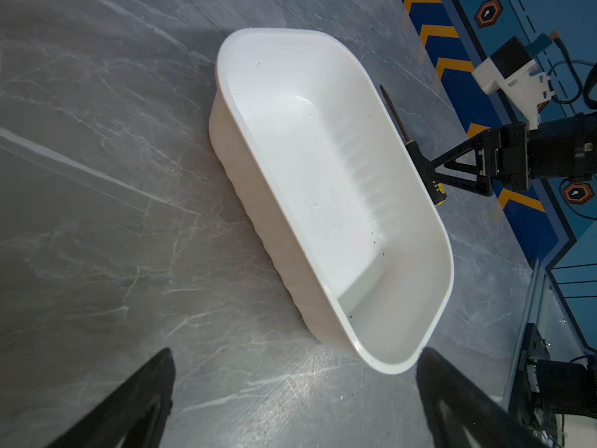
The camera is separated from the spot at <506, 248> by 50.2 centimeters.
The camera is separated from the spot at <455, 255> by 38.0 centimeters.
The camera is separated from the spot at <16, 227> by 13.1 centimeters.
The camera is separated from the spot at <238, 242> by 19.5 centimeters.
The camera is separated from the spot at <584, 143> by 24.2 centimeters.
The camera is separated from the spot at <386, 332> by 21.4 centimeters.
